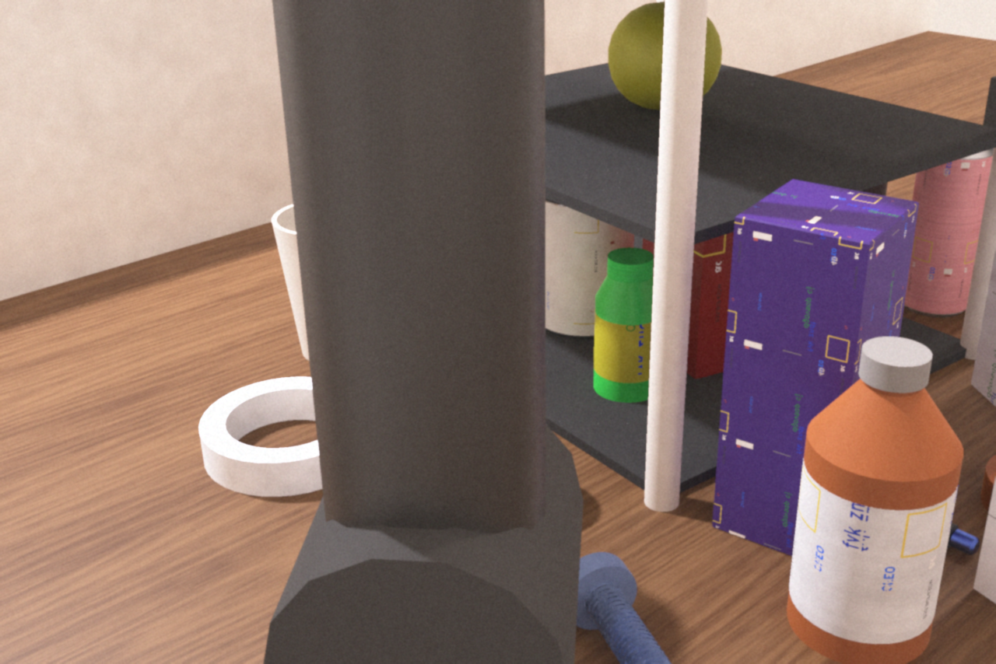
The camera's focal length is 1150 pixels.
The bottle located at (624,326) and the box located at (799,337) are 18.5 centimetres apart.
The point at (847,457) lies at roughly 51.2 centimetres from the camera.
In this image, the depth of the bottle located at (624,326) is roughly 74.6 centimetres.
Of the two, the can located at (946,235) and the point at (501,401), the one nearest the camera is the point at (501,401).
